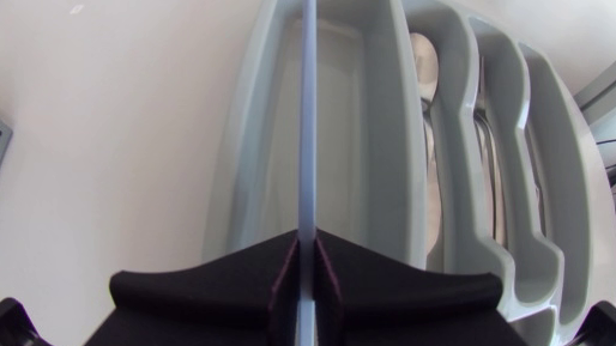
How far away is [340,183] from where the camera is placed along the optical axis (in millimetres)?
165

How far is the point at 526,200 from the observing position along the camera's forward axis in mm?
160

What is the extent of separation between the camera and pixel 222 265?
0.061 m

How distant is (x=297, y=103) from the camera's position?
0.179 metres

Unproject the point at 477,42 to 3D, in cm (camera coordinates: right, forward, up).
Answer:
(15.3, 19.0, 11.7)

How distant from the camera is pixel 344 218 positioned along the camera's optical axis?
0.515 ft

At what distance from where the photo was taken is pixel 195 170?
6.13 inches

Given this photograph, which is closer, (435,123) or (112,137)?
(112,137)

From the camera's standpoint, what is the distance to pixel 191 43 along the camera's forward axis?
18.9 cm

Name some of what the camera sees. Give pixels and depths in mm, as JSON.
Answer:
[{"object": "grey organizer", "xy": [243, 141], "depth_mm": 112}, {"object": "spoon", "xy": [423, 76], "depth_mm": 185}]

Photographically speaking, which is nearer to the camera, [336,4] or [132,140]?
[132,140]

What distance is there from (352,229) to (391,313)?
0.116 m

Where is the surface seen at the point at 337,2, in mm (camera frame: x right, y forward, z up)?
(23, 184, 134)

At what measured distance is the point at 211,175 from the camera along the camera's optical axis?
0.156m

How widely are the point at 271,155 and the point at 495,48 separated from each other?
22.1cm

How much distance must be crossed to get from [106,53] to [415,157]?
10.11 inches

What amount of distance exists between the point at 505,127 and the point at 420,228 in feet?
0.510

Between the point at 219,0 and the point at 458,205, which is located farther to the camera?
the point at 219,0
